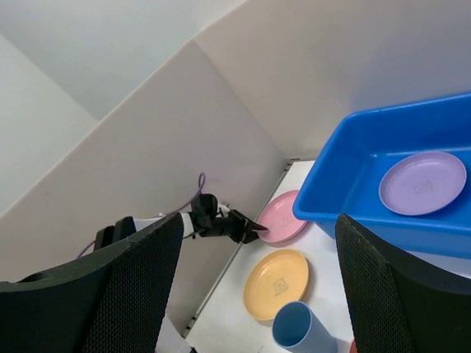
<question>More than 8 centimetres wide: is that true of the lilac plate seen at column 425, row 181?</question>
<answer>Yes</answer>
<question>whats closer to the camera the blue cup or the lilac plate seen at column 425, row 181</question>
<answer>The blue cup</answer>
